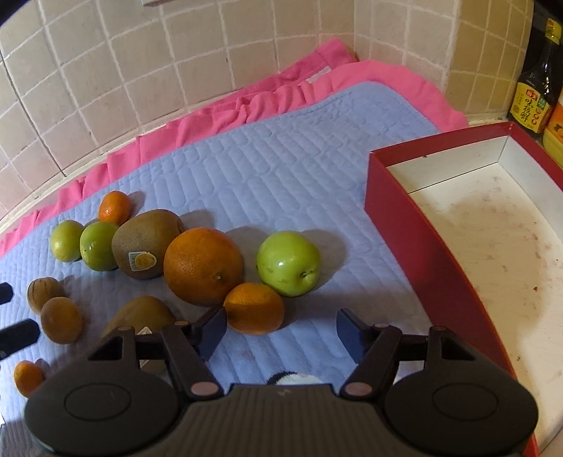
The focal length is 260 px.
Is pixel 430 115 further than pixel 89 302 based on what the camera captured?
Yes

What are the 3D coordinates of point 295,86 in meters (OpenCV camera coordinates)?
(0.017, -0.239, 0.330)

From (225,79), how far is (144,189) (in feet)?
0.649

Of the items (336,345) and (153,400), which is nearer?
(153,400)

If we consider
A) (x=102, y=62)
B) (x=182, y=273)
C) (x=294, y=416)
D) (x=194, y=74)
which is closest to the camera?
(x=294, y=416)

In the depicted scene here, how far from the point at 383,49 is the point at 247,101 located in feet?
0.738

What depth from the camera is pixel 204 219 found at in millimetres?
258

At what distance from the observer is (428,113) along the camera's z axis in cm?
25.0

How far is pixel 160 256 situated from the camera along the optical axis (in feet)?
0.678

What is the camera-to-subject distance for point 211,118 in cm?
32.3

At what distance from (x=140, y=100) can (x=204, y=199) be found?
19.7 centimetres

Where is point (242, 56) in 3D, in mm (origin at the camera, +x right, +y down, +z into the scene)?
(-58, -277, 299)

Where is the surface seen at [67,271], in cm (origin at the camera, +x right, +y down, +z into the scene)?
(-26.4, 2.7, 24.1)

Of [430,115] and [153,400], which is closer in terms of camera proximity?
[153,400]

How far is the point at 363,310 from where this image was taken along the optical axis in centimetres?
20.2

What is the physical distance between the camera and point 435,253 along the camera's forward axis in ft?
0.538

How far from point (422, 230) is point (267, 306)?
0.124 meters

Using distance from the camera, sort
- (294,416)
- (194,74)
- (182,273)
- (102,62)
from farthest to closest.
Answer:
1. (194,74)
2. (102,62)
3. (182,273)
4. (294,416)

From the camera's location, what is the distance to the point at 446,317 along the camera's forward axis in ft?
0.554

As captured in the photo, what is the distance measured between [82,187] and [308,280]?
13.74 inches

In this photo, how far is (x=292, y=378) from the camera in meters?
0.179

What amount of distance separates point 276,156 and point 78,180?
0.303 metres

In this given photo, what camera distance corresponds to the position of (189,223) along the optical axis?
258mm
